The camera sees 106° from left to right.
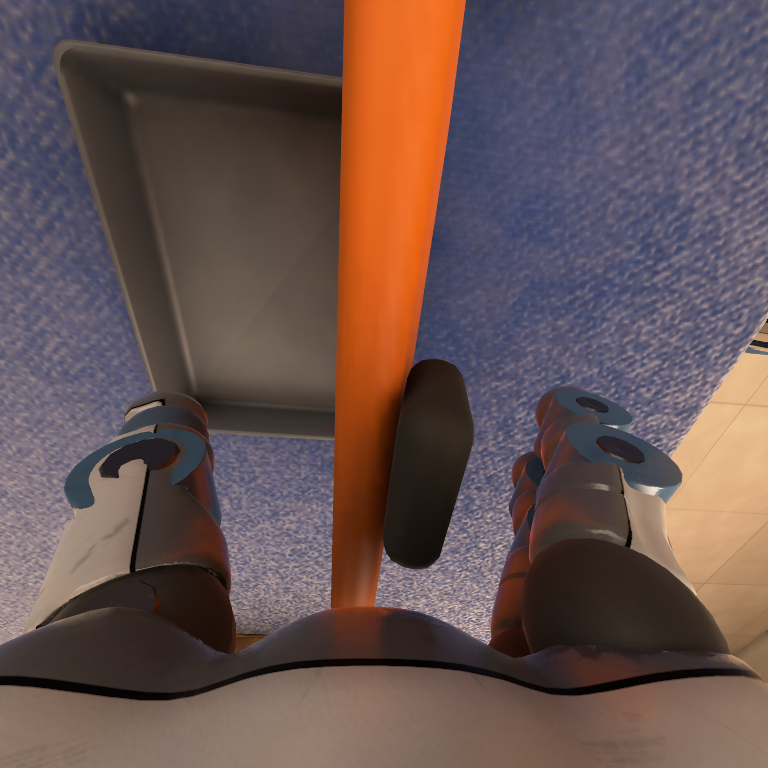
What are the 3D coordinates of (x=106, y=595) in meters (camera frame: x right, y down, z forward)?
(-0.042, 0.032, 0.044)

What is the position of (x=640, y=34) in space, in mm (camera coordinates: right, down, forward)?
(134, -182, 151)

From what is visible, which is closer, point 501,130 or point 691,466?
point 501,130

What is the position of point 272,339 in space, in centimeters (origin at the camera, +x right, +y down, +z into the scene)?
(-8.4, -3.3, 21.7)

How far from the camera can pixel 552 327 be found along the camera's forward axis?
22.1 centimetres

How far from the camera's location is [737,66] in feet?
0.515

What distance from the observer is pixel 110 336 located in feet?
0.713

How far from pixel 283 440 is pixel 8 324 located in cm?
21.3

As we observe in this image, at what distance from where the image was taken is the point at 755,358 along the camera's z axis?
1.067m

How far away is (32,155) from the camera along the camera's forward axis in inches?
6.61

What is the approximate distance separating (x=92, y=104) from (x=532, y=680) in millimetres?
250

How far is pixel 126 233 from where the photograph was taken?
0.162m

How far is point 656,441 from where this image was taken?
274 mm

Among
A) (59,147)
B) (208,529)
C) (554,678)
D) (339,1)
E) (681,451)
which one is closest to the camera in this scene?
(554,678)

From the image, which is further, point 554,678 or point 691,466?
point 691,466

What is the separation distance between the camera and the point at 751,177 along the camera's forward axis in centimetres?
18.0

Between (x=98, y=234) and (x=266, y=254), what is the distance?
10.8 cm

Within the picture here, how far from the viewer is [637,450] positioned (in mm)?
68

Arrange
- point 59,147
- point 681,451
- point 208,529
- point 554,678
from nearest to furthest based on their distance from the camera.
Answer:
1. point 554,678
2. point 208,529
3. point 59,147
4. point 681,451

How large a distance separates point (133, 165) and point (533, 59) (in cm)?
22.6

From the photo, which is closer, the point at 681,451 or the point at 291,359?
the point at 291,359

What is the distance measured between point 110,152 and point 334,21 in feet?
0.434

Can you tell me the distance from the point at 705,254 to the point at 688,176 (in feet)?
0.182
